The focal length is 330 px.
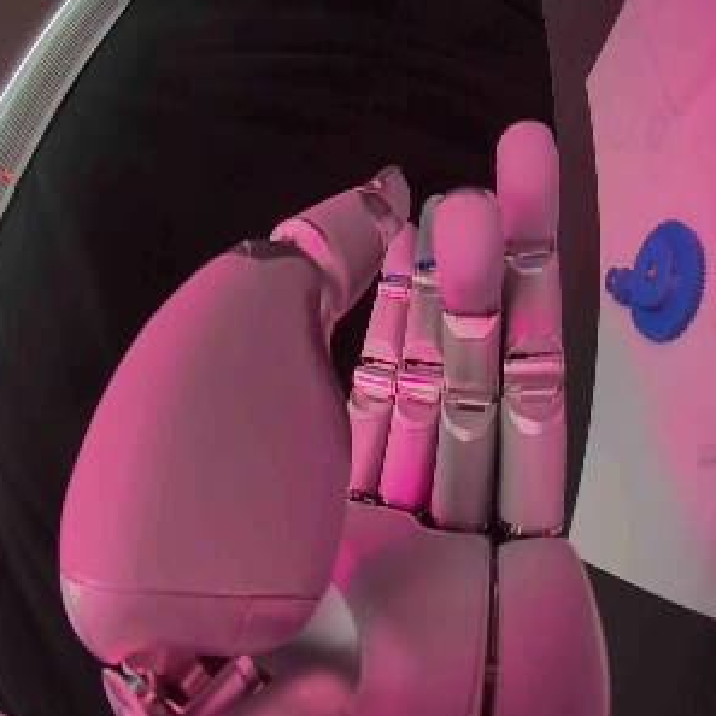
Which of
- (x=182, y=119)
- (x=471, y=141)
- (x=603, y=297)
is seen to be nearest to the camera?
(x=603, y=297)

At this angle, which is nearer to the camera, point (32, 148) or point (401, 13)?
point (401, 13)

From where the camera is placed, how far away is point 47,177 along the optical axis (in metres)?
0.722

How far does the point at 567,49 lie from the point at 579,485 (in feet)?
1.434

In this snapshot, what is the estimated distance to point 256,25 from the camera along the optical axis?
0.651 m

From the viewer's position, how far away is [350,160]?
0.536 metres

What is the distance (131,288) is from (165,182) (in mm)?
209

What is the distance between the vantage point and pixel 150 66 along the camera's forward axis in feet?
2.337

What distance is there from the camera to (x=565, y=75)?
0.329 m

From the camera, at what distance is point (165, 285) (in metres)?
0.561

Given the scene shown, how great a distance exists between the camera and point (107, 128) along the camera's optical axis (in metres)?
0.692

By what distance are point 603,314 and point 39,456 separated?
1.055 m

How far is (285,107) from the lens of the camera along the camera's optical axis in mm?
579

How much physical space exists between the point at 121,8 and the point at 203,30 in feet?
2.851

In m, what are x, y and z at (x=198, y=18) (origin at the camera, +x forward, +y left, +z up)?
(0.718, 0.485, 0.860)

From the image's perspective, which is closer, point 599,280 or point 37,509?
point 599,280

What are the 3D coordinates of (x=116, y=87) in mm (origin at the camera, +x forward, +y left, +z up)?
(729, 787, 706)

